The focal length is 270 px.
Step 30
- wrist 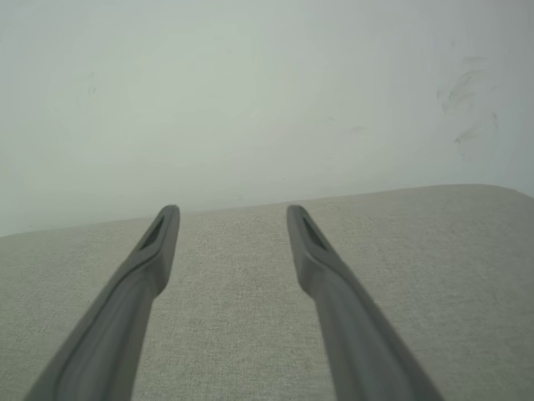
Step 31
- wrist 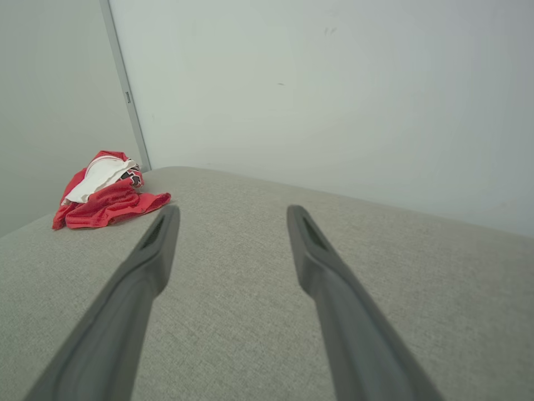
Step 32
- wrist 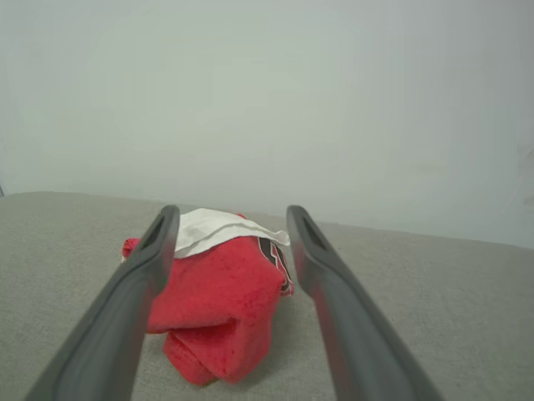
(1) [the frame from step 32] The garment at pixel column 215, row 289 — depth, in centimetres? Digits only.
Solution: 19.0
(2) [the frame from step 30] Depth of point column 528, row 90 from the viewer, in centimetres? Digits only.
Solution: 54.6
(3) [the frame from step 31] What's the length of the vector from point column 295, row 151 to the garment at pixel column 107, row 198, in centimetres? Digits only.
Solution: 41.8
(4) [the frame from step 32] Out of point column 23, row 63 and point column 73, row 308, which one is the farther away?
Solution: point column 23, row 63
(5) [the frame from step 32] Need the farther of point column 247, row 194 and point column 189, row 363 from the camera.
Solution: point column 247, row 194
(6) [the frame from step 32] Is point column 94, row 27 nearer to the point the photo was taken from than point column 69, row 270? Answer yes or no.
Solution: no
